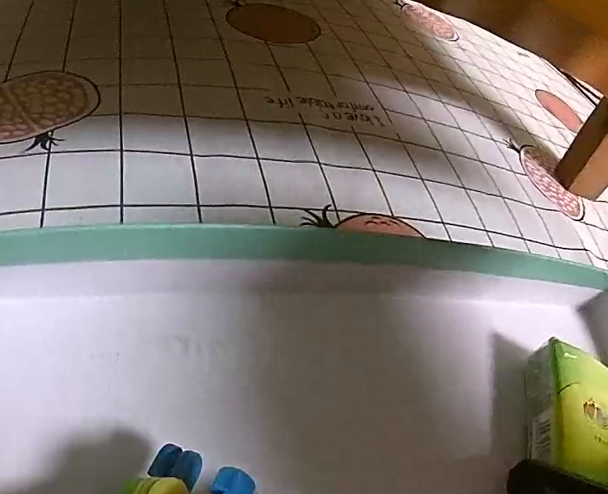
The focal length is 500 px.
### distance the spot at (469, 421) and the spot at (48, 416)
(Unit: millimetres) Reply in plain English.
Approximately 144 millimeters.

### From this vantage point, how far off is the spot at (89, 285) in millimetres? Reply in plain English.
Its depth is about 144 millimeters.

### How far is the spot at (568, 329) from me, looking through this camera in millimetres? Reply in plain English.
The spot at (568, 329) sits about 226 millimeters away.

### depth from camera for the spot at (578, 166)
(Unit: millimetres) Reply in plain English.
313 millimeters from the camera.

